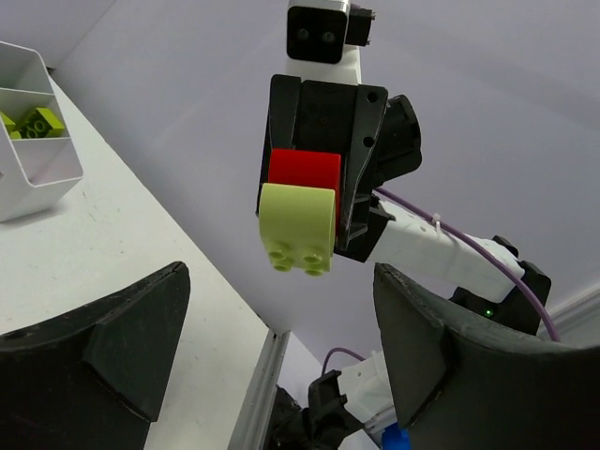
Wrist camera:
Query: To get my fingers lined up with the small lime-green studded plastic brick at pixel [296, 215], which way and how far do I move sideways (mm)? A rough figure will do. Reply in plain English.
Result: The lateral offset of the small lime-green studded plastic brick at pixel [296, 215] from the gripper fingertips is 7 mm to the right.
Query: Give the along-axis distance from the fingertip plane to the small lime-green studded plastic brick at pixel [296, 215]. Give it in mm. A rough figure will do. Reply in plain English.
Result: Moving straight along its axis, the tool tip reaches the level of the small lime-green studded plastic brick at pixel [296, 215] after 24 mm.
